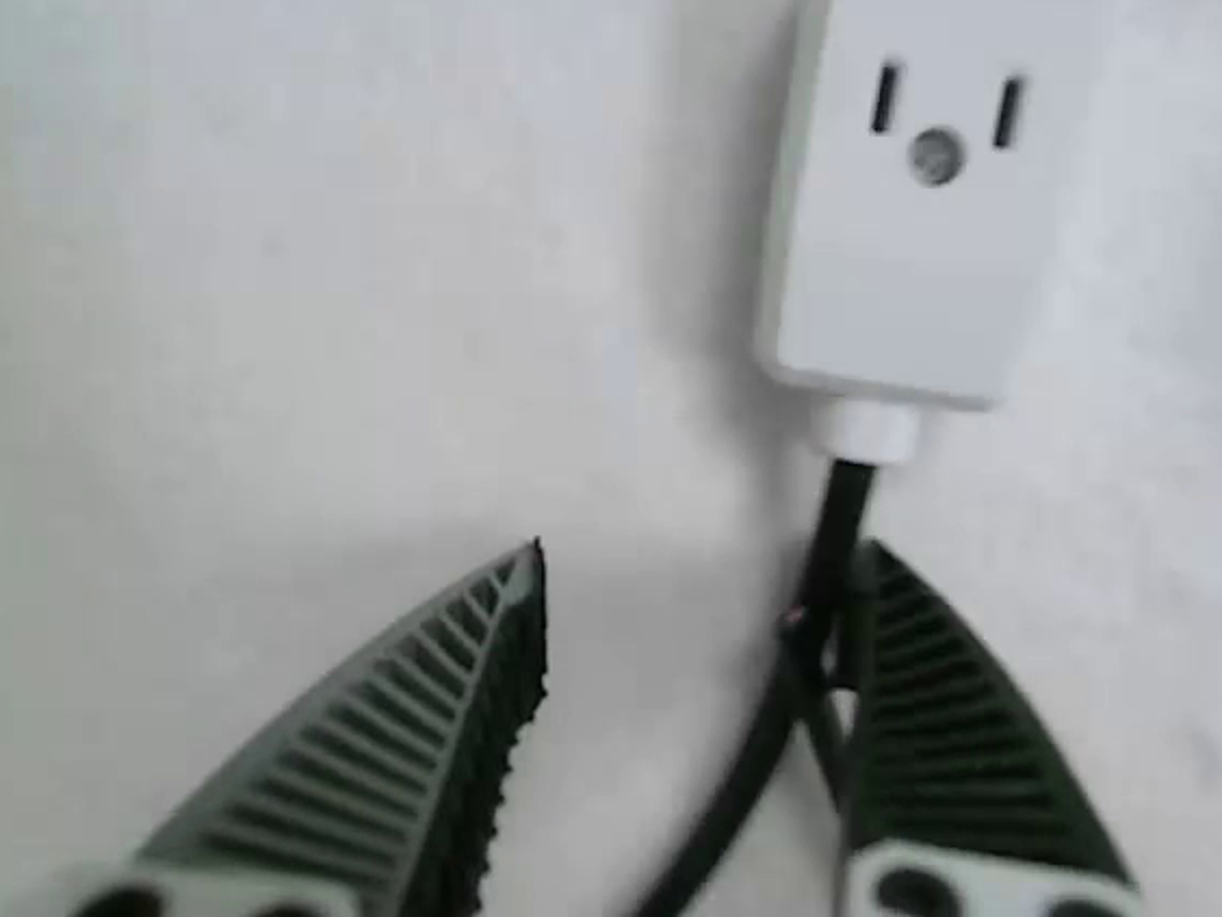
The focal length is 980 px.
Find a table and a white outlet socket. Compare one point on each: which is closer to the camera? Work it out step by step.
Table: at (237, 204), depth: about 14.1 cm
White outlet socket: at (939, 159), depth: about 11.6 cm
Depths: 11.6 < 14.1
Answer: white outlet socket
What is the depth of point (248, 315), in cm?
14.2
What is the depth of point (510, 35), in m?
0.133
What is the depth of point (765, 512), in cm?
13.5
